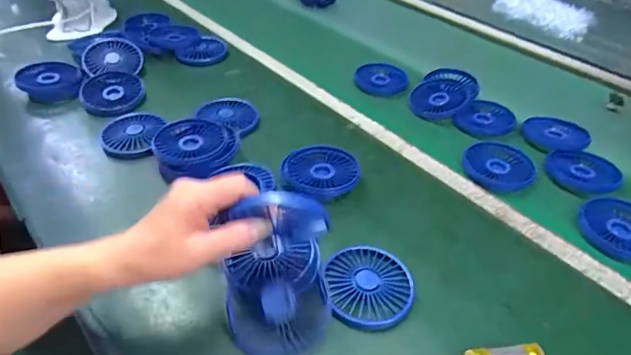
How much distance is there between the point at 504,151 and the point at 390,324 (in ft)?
1.03

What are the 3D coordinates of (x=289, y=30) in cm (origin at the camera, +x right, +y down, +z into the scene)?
(-7.0, -39.3, 119.3)

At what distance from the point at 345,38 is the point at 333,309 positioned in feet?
2.93

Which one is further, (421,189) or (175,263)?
(421,189)

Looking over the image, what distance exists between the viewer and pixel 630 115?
70.7cm

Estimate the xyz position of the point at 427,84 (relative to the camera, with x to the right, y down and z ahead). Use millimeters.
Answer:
(179, -148, 723)

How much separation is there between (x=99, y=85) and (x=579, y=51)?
2.843ft

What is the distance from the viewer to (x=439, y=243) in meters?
0.49

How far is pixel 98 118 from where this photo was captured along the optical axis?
608 mm

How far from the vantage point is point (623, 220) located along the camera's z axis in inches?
20.57

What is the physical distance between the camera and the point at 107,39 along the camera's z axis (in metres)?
0.69

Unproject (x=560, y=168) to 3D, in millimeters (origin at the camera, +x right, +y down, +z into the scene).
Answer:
(317, -12, 591)

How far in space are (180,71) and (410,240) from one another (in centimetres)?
46.5

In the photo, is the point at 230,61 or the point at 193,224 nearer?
the point at 193,224

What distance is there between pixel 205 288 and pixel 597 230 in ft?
1.44

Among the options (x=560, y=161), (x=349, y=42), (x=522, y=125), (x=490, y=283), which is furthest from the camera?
(x=349, y=42)

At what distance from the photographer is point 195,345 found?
39.6 centimetres

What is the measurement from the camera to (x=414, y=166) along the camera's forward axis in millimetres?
575

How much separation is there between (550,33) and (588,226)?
22.50 inches

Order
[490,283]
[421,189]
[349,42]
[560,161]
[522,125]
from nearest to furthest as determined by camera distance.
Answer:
[490,283] < [421,189] < [560,161] < [522,125] < [349,42]

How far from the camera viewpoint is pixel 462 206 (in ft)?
1.74

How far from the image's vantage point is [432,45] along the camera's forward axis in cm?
111.6

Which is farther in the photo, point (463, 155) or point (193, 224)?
point (463, 155)
